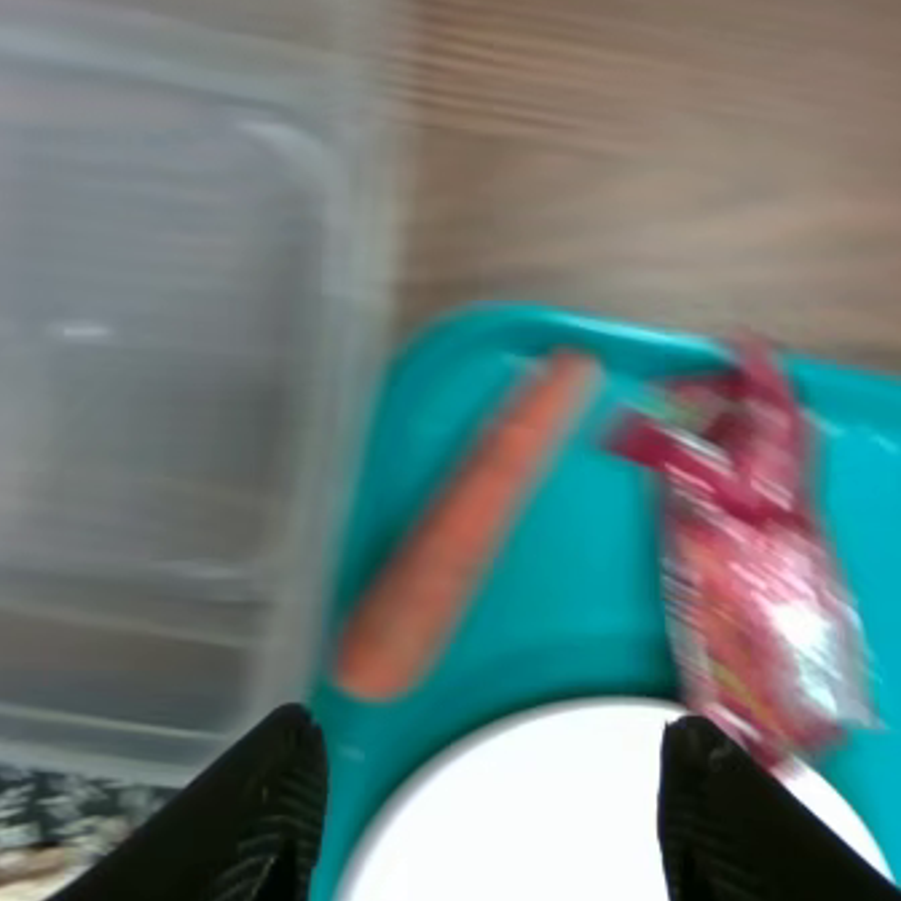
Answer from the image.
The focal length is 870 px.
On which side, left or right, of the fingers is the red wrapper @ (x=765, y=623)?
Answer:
right
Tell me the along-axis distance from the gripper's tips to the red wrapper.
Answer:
around 14.8cm
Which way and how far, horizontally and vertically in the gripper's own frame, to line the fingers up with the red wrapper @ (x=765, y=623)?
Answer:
right by 8.4cm / down by 9.8cm
